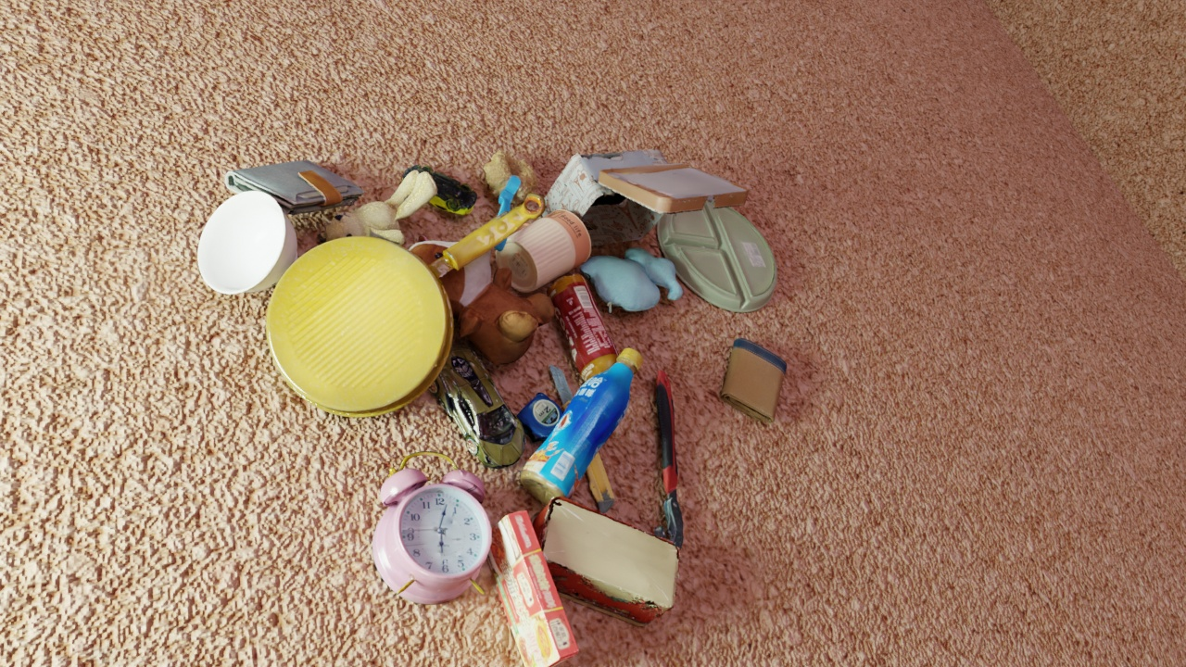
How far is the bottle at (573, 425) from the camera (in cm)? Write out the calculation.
Edges: (637, 351), (533, 496)
Physical size across the line of sight ≈ 21.3 cm
Apparent size = √((637 − 533)² + (496 − 351)²) = 178 px
Focal length ≈ 850 px
Distance from the camera = focal length × physical size / apparent size = 850 × 21.3 / 178 = 101.7 cm
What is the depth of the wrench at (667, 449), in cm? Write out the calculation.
Edges: (669, 379), (669, 541)
Physical size across the line of sight ≈ 20.7 cm
Apparent size = 541 − 379 = 162 px
Distance from the camera = focal length × physical size / apparent size = 850 × 20.7 / 162 = 108.6 cm
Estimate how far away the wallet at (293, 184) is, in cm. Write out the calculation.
Edges: (225, 176), (362, 193)
Physical size across the line of sight ≈ 16.5 cm
Apparent size = √((362 − 225)² + (193 − 176)²) = 138 px
Distance from the camera = focal length × physical size / apparent size = 850 × 16.5 / 138 = 101.6 cm
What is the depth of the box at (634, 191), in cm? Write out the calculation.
Edges: (545, 203), (743, 189)
Physical size across the line of sight ≈ 27.9 cm
Apparent size = √((743 − 545)² + (203 − 189)²) = 198 px
Distance from the camera = focal length × physical size / apparent size = 850 × 27.9 / 198 = 119.8 cm
